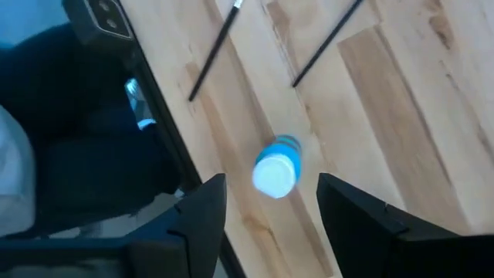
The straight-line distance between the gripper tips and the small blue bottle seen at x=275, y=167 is 5cm.
